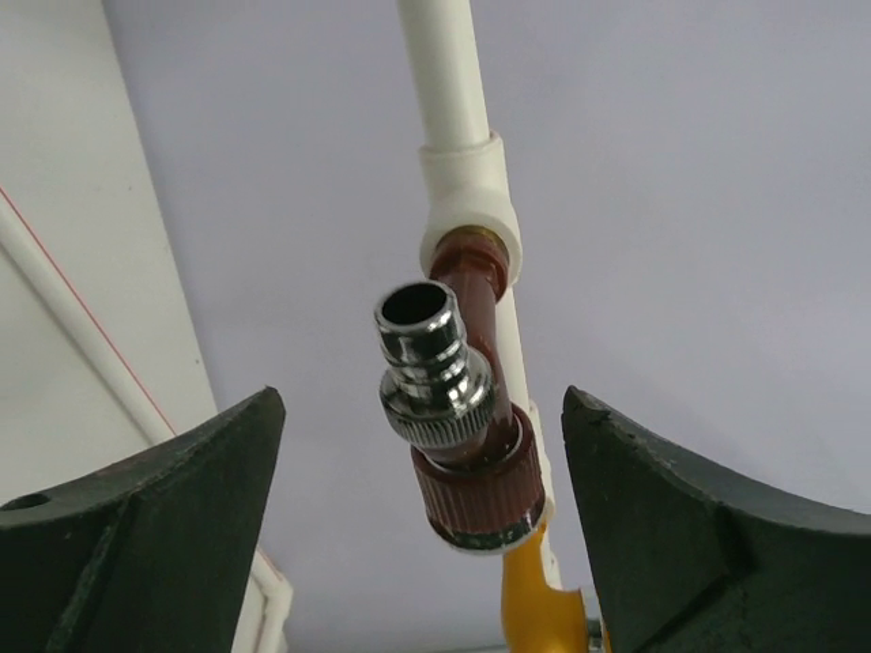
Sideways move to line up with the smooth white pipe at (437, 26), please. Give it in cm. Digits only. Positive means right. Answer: 0.5
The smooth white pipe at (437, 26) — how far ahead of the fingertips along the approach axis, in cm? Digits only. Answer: 11.6
